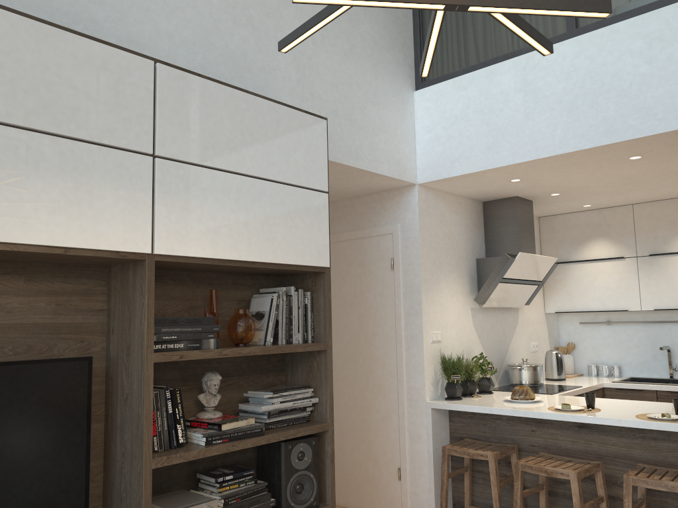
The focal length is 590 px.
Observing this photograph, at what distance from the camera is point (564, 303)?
5.57 metres

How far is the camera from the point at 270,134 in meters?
2.78

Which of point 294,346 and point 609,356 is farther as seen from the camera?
point 609,356

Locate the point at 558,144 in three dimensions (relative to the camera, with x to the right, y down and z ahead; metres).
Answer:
(1.34, -0.67, 3.58)

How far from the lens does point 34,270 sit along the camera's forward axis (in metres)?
2.25

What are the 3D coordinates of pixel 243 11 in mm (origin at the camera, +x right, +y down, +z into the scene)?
(-516, -1317, 3186)

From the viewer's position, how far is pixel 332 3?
1.06 m

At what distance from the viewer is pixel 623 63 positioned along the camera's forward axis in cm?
336

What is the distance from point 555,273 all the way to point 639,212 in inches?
36.3

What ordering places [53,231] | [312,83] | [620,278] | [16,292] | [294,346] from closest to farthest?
[53,231]
[16,292]
[294,346]
[312,83]
[620,278]

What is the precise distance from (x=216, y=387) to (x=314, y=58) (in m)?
2.05

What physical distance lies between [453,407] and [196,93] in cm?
263

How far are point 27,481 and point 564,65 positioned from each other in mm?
3501

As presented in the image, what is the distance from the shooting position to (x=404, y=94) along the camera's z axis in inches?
168

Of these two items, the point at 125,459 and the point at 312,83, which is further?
the point at 312,83

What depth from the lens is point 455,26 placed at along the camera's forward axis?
4.20m

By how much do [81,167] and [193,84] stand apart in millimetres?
635

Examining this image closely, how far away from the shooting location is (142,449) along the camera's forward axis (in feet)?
7.17

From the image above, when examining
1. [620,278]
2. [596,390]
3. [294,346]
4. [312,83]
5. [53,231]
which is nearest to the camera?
[53,231]

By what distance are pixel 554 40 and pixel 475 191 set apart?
127 centimetres

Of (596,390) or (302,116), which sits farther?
(596,390)

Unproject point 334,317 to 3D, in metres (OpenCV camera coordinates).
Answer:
(-0.03, 0.51, 4.73)

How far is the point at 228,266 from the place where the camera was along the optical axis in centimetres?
261
